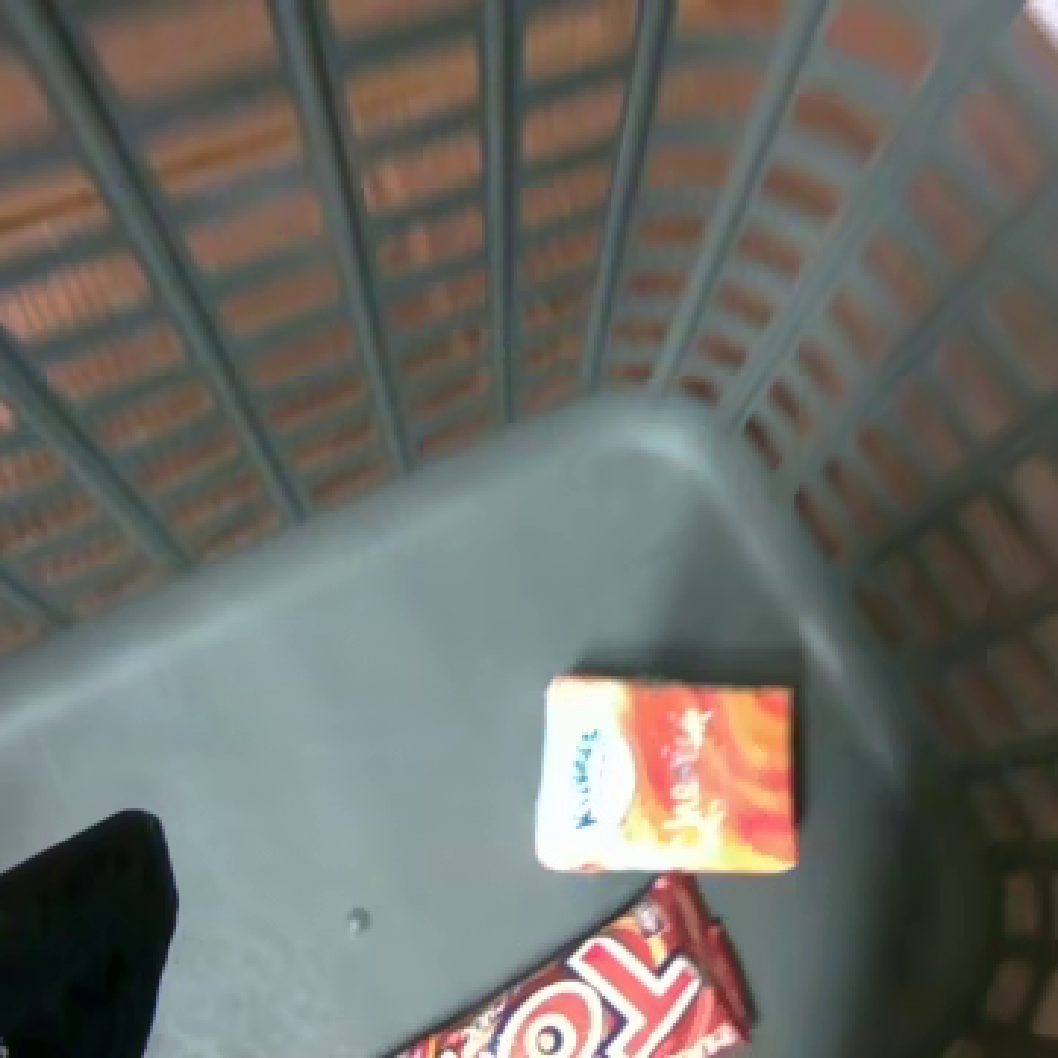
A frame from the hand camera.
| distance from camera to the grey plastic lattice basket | 20.4 cm |
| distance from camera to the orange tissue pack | 27.4 cm |
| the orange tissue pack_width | 5.2 cm |
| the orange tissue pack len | 7.3 cm |
